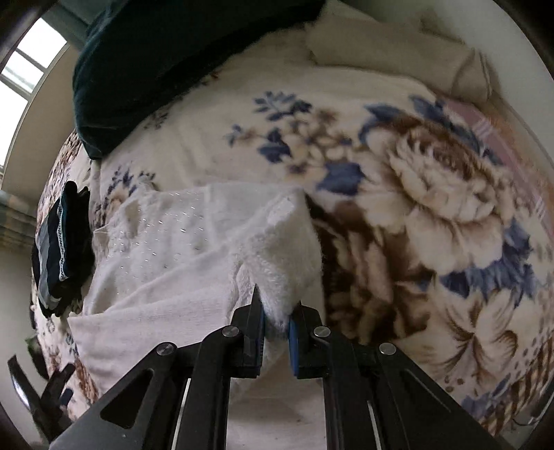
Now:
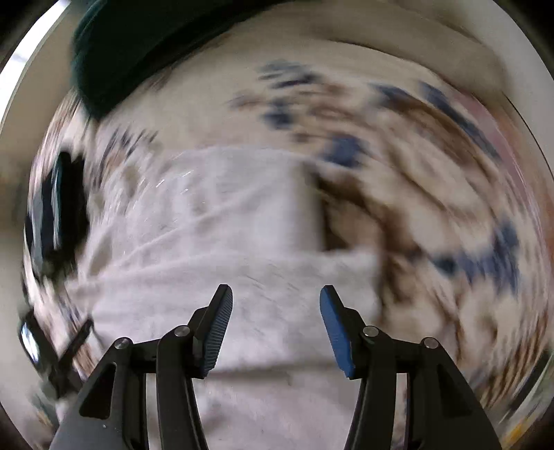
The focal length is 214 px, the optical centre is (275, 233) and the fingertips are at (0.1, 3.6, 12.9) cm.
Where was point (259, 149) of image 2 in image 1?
[255, 183]
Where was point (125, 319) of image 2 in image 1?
[126, 357]
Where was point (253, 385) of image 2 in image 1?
[263, 424]
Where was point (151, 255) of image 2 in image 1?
[154, 293]
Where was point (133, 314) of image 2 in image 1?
[135, 352]
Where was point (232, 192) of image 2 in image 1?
[233, 228]
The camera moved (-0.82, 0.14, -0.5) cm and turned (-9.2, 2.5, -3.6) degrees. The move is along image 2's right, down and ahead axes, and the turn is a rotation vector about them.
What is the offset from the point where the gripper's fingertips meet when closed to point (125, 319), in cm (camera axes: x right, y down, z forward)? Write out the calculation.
In image 1: (126, 357)
Lens distortion: too large to triangulate
Estimated depth ≈ 23.4 cm
Right of the camera ≈ -21.9 cm
Down from the camera ≈ 12.5 cm
From the fingertips = (right, down, depth) - fingertips = (-21.9, 12.5, 23.4) - (0.1, 3.6, 12.9) = (-22.0, 8.9, 10.5) cm
Between the fingers? no
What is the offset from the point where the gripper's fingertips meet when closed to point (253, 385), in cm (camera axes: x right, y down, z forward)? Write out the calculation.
In image 1: (263, 424)
Lens distortion: too large to triangulate
Estimated depth ≈ 18.8 cm
Right of the camera ≈ -2.5 cm
Down from the camera ≈ 16.4 cm
From the fingertips = (right, down, depth) - fingertips = (-2.5, 16.4, 18.8) - (0.1, 3.6, 12.9) = (-2.6, 12.8, 5.9) cm
Between the fingers? no
